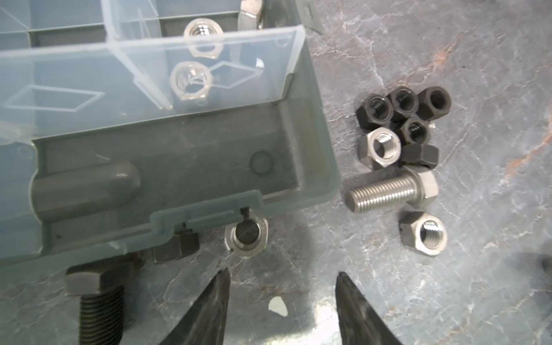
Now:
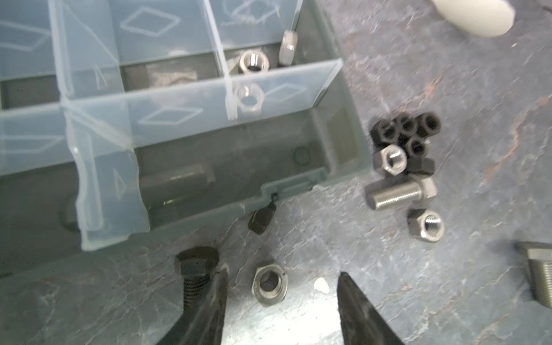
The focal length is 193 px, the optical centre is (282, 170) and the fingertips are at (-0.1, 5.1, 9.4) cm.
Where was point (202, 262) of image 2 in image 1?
[95, 276]
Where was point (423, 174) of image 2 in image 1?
[422, 166]
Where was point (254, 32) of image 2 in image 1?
out of view
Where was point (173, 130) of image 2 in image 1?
[80, 118]
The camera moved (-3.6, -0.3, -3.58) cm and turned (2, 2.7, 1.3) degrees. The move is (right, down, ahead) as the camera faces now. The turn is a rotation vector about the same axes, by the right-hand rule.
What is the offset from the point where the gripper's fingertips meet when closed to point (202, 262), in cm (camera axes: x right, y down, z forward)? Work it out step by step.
Match in image 1: (95, 276)
Lens distortion: small
With the camera's turn undone = (95, 276) rotated by (-2, -2.7, -1.3) degrees = (75, 295)
Parallax in x = 75 − 202 = -127 px
Pixels from centre = 75 − 282 = -207 px
Depth = (focal length × move right − pixels from centre × move ahead) ÷ parallax = (193 × (-3.6) − (-207) × (-3.58)) ÷ (-127) = (-694.8 − 741.06) ÷ (-127) = -1435.86 ÷ (-127) = 11.3 cm
Right of the camera ≈ -4.7 cm
Down from the camera ≈ 5.0 cm
Offset = (right, down, depth) − fingertips = (-4.7, 5.0, 11.3) − (-0.1, 5.1, 9.4) = (-4.6, -0.1, 1.9) cm
Is that point where the fingertips would close? no
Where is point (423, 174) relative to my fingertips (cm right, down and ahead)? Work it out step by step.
Match in image 1: (422, 166)
Lens distortion: small
With the camera's turn undone = (422, 166) rotated by (-2, -2.7, -1.3) degrees = (408, 170)
Parallax in x = 408 − 423 = -15 px
Pixels from centre = 408 − 282 = 126 px
Depth = (focal length × move right − pixels from centre × move ahead) ÷ parallax = (193 × (-3.6) − 126 × (-3.58)) ÷ (-15) = (-694.8 − (-451.08)) ÷ (-15) = -243.72 ÷ (-15) = 16.2 cm
Right of the camera = (x − centre x) × depth ÷ focal length = (423 − 282) × 16.2 ÷ 193 = 11.8 cm
Down from the camera = (y − centre y) × depth ÷ focal length = (174 − 170) × 16.2 ÷ 193 = 0.3 cm
Offset = (right, down, depth) − fingertips = (11.8, 0.3, 16.2) − (-0.1, 5.1, 9.4) = (11.9, -4.8, 6.8) cm
Is that point where the fingertips would close? no
